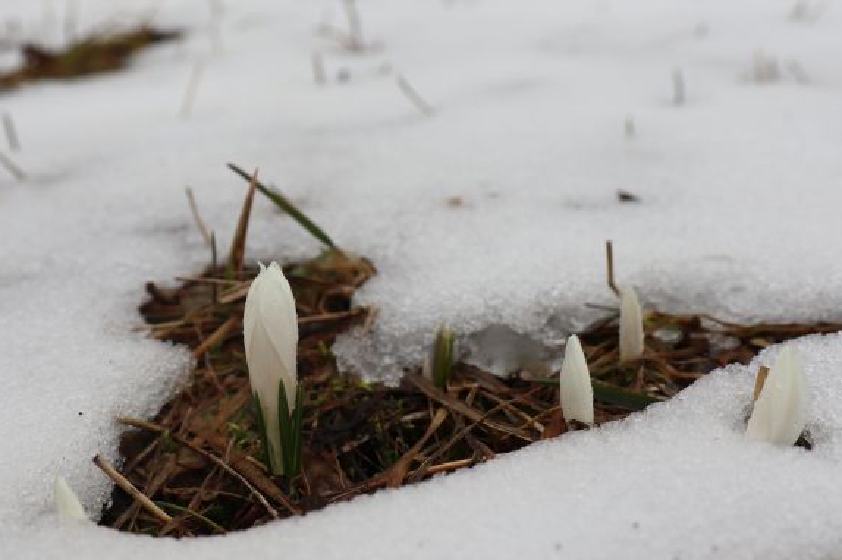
distance camera to the white petal at pixel x=272, y=345 (cm): 26.9
est. distance the small stick at pixel x=219, y=463 to the white petal at pixel x=272, y=345 (cm): 3.3
object width the small stick at pixel x=219, y=463 (cm): 0.2
the white petal at pixel x=272, y=345 width (real) (cm): 1.2
longest extent of the white petal at pixel x=272, y=345 (cm): 4.4
